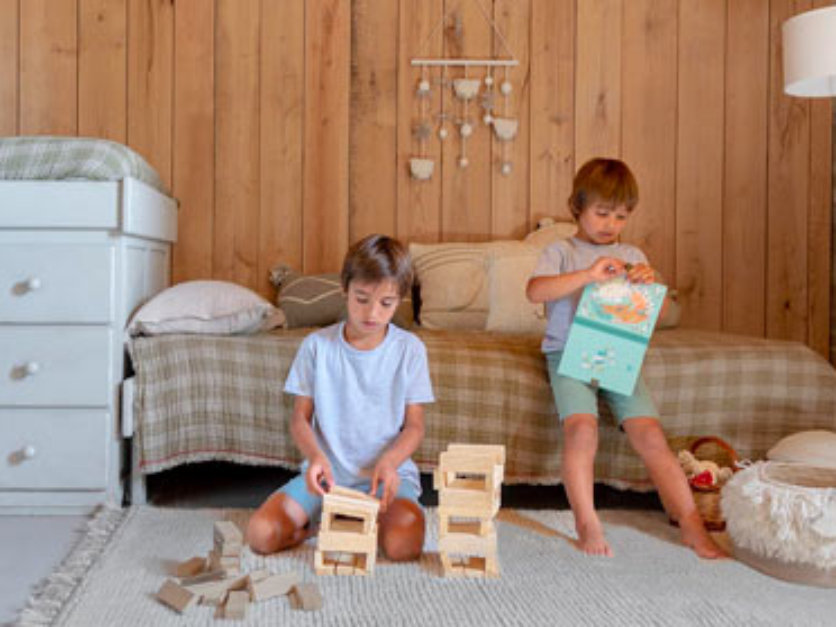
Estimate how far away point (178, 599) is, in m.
1.618
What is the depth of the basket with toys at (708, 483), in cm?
215.8
